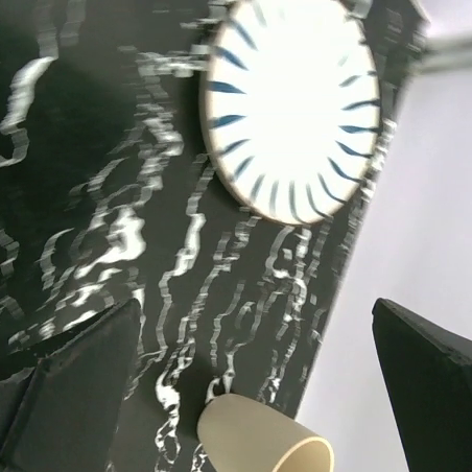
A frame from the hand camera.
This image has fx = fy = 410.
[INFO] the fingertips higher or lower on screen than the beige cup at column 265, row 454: higher
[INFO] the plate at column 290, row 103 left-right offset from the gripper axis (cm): 3.1 to the right
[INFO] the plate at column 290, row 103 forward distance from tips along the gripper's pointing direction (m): 0.253
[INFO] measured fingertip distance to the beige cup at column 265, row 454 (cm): 19.6
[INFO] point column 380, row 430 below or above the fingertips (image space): below
